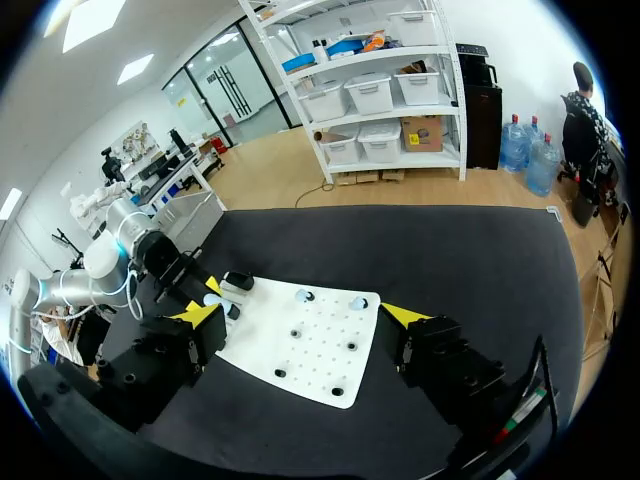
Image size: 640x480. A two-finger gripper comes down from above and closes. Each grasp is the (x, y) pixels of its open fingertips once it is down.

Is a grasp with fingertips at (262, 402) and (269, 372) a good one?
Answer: No

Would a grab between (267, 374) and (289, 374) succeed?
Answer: No

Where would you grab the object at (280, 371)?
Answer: [[280, 385], [282, 362]]

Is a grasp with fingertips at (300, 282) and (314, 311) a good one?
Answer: Yes

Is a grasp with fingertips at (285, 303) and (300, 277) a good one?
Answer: No

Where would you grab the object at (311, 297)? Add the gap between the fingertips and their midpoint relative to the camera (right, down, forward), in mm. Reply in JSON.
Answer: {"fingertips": [[300, 306], [310, 286]], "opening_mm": 34, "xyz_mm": [-3, 93, 304]}

